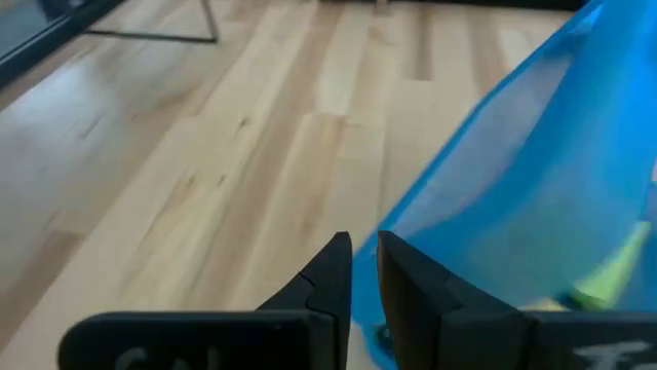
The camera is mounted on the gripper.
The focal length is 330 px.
Input: what's the real distance the surface at <271, 117> to the surface at <183, 208>
a. 131 millimetres
b. 31 millimetres
c. 267 millimetres
d. 64 millimetres
Output: a
Input: What's the z-distance of the surface at <459, 46> from the camera?
a. 437 millimetres
b. 833 millimetres
Output: a
Input: Could you estimate how far the surface at <334, 180> is from the camera?
a. 1090 millimetres
b. 292 millimetres
c. 2104 millimetres
d. 565 millimetres
Output: b
